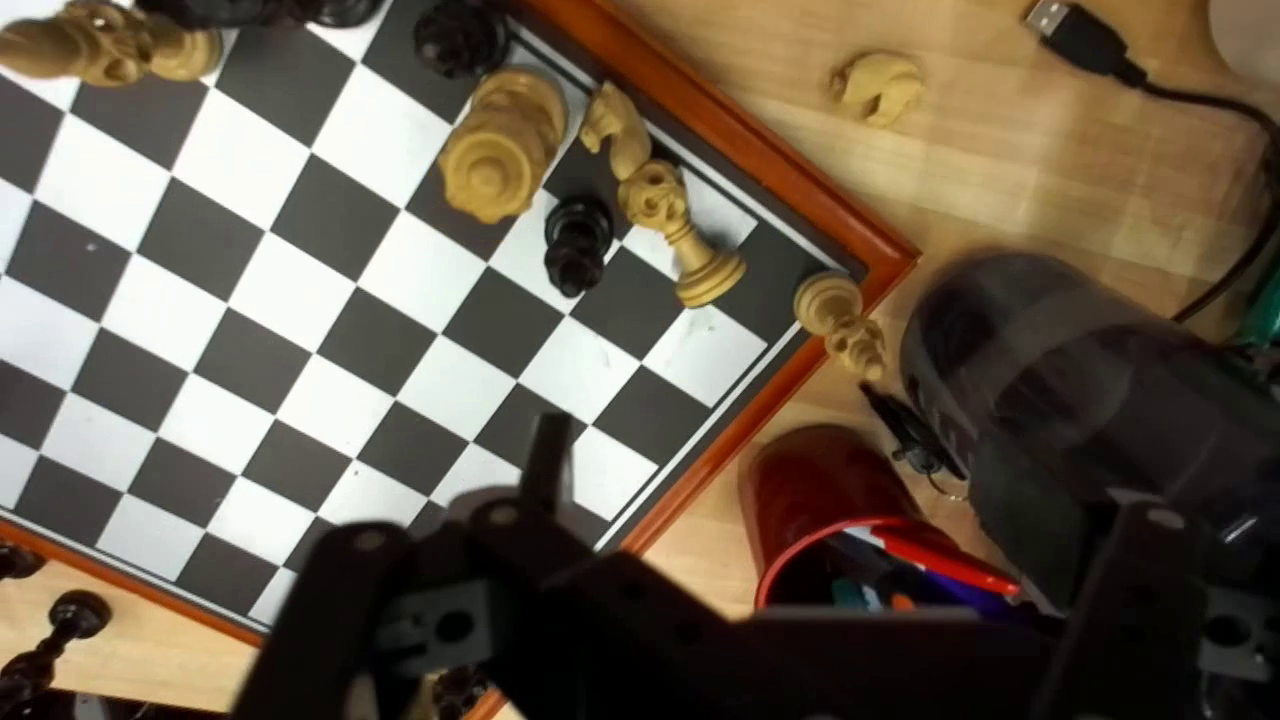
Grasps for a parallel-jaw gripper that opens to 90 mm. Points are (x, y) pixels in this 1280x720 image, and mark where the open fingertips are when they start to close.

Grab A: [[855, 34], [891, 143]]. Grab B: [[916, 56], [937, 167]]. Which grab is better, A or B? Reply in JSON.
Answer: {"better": "A", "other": "slips"}

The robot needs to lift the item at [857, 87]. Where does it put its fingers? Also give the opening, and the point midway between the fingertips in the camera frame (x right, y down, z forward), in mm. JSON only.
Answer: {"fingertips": [[865, 152], [881, 25]], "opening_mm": 48, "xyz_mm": [92, -108, 292]}

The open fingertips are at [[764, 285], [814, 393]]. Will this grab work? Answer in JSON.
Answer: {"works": false, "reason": "misses"}

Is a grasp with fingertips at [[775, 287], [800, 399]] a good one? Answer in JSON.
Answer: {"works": false, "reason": "misses"}

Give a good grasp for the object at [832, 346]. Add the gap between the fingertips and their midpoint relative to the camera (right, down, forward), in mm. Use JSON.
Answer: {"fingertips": [[846, 269], [847, 387]], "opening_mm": 49, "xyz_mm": [77, -12, 277]}

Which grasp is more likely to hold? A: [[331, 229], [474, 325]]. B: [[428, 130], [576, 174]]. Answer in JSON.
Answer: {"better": "B", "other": "misses"}

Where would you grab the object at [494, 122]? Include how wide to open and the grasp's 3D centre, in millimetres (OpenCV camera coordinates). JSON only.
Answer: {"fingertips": [[428, 95], [569, 214]], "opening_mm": 50, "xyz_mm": [-40, -59, 210]}

